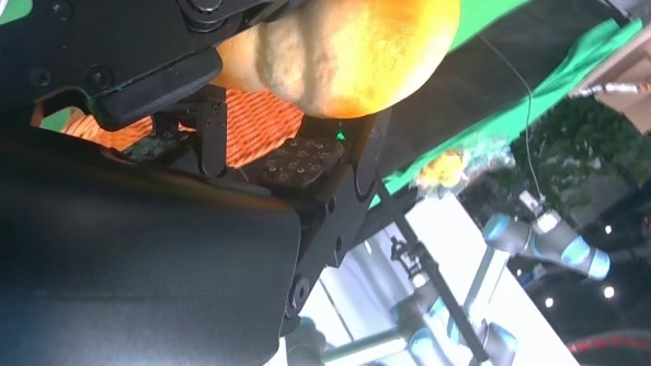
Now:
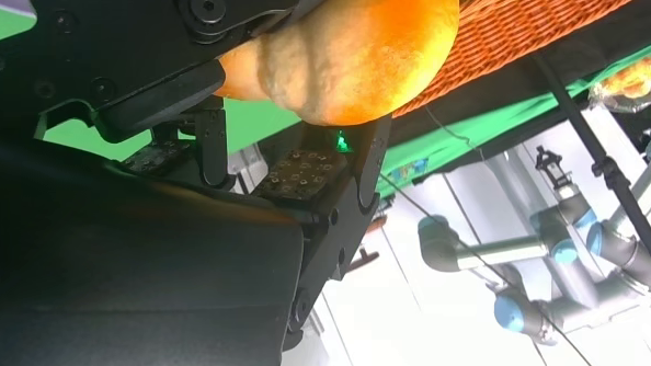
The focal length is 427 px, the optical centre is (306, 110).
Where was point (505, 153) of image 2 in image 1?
[367, 246]
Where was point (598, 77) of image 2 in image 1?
[412, 168]
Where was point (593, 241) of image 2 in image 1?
[451, 328]
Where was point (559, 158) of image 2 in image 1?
[410, 247]
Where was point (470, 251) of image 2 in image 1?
[338, 352]
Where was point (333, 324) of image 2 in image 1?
out of view
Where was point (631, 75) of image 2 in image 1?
[439, 165]
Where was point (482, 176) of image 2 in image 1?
[350, 270]
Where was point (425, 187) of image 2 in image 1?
hidden
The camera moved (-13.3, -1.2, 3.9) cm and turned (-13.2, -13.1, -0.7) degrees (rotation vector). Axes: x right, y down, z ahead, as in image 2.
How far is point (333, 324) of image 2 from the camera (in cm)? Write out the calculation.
In image 1: out of view, so can't triangulate
Depth: about 170.8 cm
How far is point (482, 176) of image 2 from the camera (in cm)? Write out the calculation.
In image 1: (350, 270)
Lens distortion: small
Corrected for the turn = (350, 270) rotated by (13.2, 13.1, 0.7) degrees = (446, 171)
Disparity in x = 446 - 482 = -36 px
Pixels from centre = 446 - 306 = 140 px
Depth = (focal length * move right - pixels from centre * move ahead) / disparity = (427 * (-13.3) - 140 * 3.9) / (-36) = (-5679.1 - 546) / (-36) = -6225.1 / (-36) = 172.9 cm
